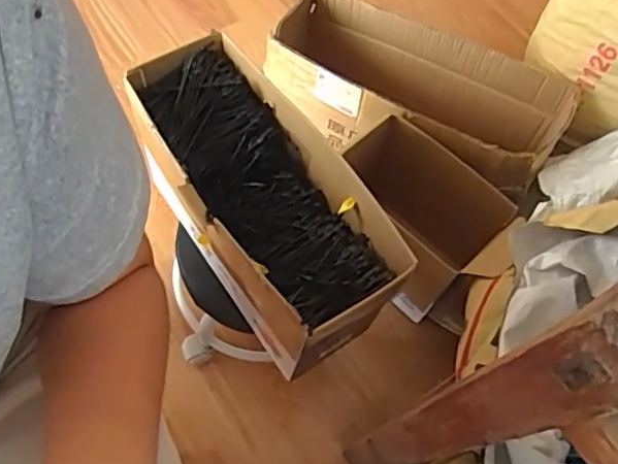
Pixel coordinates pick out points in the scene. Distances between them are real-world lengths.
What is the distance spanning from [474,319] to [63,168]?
0.619m

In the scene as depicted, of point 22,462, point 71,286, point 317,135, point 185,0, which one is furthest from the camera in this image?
point 185,0

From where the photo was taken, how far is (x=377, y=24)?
106.2 centimetres

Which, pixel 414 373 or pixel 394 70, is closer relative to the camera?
pixel 414 373

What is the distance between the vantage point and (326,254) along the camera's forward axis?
662 millimetres

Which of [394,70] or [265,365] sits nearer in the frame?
[265,365]

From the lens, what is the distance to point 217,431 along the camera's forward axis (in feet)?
3.018

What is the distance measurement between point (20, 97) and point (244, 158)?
1.673 ft

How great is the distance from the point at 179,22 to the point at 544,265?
101.5 centimetres

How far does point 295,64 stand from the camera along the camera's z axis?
982 mm

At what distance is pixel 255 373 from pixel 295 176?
0.386 metres

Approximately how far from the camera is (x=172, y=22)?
1.327 meters

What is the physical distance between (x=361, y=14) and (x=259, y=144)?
481mm

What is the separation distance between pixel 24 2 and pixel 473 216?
30.91 inches

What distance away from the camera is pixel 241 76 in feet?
2.351

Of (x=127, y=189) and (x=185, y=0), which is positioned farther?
(x=185, y=0)

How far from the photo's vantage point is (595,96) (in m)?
0.973

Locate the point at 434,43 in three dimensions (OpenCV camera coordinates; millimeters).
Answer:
(212, -319, 1023)

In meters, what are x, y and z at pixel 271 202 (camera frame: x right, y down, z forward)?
(-0.045, -0.035, 0.713)

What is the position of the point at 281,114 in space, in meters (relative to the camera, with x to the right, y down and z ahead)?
(-0.033, -0.137, 0.696)

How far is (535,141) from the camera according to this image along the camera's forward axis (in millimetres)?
1098

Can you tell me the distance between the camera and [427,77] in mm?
1120

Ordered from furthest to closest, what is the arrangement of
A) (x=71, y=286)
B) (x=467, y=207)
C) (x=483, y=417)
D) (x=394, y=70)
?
1. (x=394, y=70)
2. (x=467, y=207)
3. (x=483, y=417)
4. (x=71, y=286)
